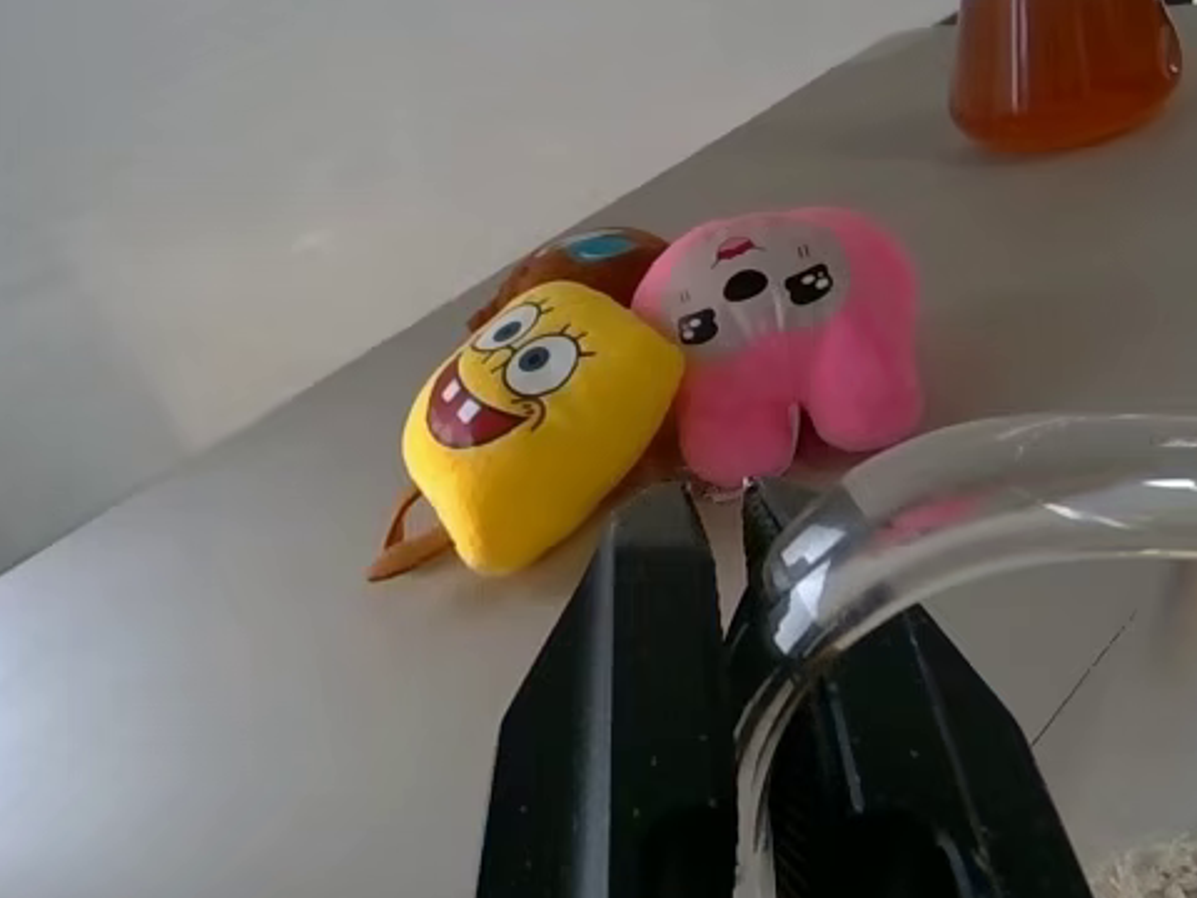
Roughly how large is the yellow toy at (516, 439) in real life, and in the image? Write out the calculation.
Actual size ≈ 11.4 cm
Endpoints: (392, 574), (633, 314)
Size in pixels = √((633 - 392)² + (574 - 314)²) = 355 px
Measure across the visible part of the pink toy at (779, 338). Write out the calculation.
Actual size ≈ 6.9 cm
Endpoints: (690, 362), (914, 304)
Size in pixels = √((914 - 690)² + (362 - 304)²) = 231 px
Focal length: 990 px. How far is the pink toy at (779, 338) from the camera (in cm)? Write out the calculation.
Depth = focal length × actual size / size in pixels = 990 × 6.9 / 231 = 29.6 cm
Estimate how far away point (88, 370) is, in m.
0.568
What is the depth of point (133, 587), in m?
0.379
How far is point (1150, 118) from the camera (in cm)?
43.2
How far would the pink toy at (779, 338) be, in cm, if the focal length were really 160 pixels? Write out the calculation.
Depth = focal length × actual size / size in pixels = 160 × 6.9 / 231 = 4.8 cm
